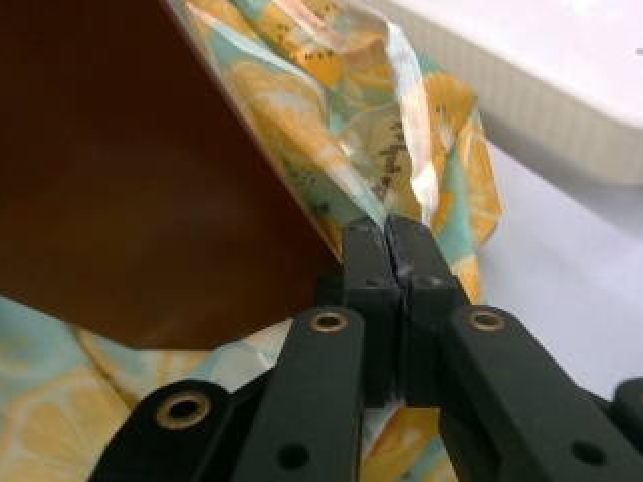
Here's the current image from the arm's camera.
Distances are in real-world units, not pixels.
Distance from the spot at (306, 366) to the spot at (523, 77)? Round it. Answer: 16 centimetres
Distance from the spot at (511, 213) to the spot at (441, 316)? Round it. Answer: 11 centimetres
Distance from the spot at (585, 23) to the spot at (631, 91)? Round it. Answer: 5 centimetres
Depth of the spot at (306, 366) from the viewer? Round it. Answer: 6 centimetres
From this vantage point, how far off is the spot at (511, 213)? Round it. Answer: 17 centimetres
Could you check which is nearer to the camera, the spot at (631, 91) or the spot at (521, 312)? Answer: the spot at (521, 312)
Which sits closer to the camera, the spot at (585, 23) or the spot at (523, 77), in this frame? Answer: the spot at (523, 77)
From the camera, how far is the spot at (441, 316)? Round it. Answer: 8 centimetres
